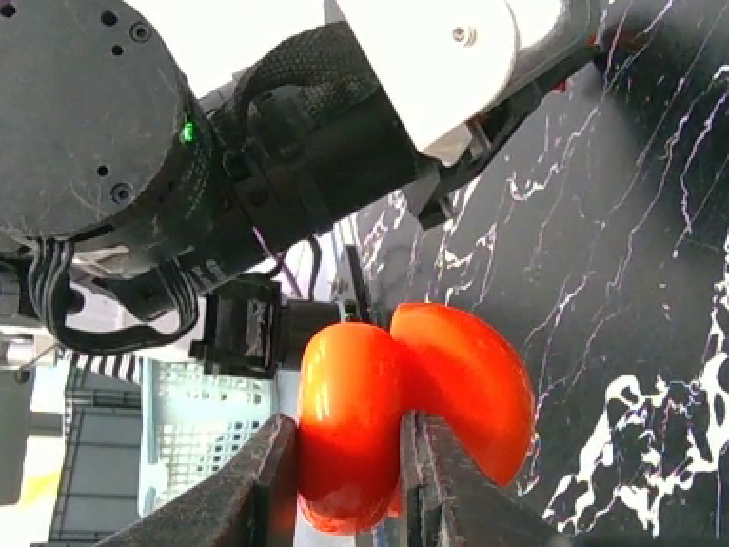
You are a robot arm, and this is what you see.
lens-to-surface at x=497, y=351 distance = 0.155 m
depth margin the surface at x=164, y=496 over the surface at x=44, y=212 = 0.841 m
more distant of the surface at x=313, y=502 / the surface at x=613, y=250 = the surface at x=613, y=250
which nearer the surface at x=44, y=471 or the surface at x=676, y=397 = the surface at x=676, y=397
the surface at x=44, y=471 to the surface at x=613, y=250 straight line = 2.819 m
